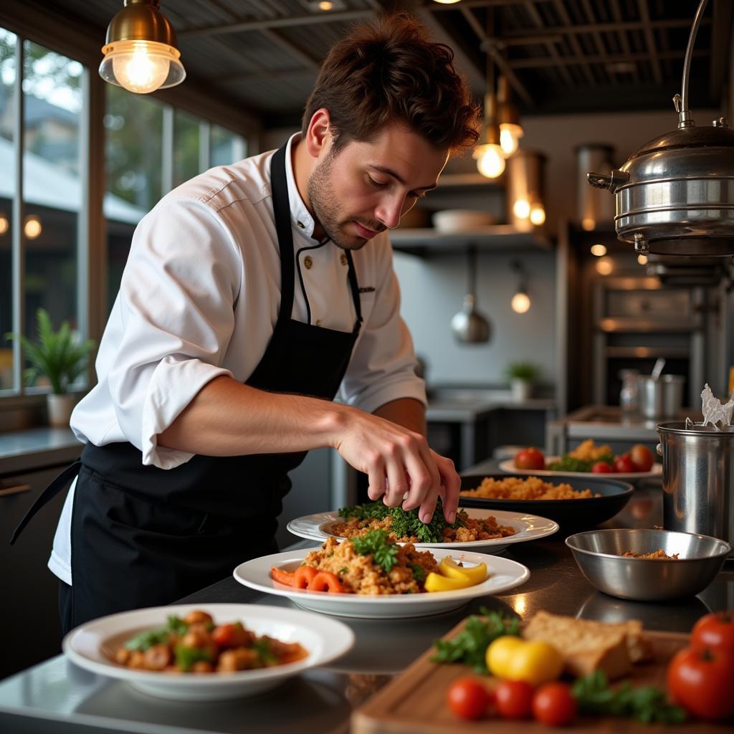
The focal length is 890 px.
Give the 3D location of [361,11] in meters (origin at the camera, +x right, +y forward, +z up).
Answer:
(-0.02, 4.06, 1.62)

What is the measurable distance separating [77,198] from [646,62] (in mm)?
3272

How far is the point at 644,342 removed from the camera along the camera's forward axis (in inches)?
228

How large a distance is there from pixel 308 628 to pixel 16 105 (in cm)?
341

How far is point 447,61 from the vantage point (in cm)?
163

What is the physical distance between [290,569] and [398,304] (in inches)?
38.2

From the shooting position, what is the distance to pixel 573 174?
19.3 feet

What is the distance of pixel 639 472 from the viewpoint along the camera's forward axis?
7.86 ft

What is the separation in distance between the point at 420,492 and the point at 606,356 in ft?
15.8

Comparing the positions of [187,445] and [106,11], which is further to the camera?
[106,11]

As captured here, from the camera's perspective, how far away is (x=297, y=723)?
0.85m

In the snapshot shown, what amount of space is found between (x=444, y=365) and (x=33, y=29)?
3457 mm

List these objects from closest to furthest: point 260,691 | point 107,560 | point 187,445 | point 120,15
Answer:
point 260,691
point 187,445
point 107,560
point 120,15

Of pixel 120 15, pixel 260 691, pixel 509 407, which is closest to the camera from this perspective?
pixel 260 691

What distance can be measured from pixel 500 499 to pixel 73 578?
82cm

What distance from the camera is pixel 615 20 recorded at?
173 inches

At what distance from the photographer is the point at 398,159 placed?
1541 millimetres

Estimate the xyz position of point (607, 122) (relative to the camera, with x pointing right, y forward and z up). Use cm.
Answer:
(156, 576, 159)

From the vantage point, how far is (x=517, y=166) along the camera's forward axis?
18.0ft

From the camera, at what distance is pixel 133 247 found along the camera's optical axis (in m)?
1.52

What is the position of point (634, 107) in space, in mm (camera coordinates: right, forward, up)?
(1712, 5684, 1662)

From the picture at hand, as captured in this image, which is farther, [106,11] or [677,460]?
[106,11]

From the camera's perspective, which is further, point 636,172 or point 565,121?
point 565,121
